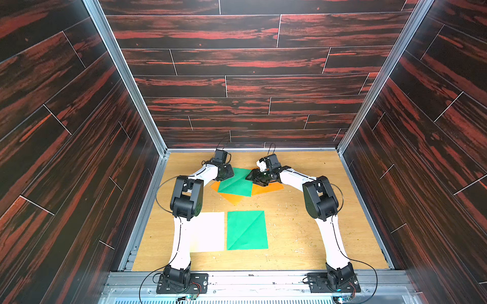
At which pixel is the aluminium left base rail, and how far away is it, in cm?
(127, 264), 82.3 cm
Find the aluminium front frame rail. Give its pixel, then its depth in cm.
(120, 287), 74.2 cm
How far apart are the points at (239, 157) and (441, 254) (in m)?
0.96
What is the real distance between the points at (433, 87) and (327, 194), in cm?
53.0
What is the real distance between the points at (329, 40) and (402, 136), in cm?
49.9
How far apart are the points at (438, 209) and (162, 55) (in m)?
1.21
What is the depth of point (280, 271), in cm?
80.0
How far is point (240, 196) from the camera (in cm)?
103.7
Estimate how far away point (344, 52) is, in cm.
79.6
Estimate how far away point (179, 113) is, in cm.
104.0
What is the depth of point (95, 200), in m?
0.71
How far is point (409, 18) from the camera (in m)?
0.72
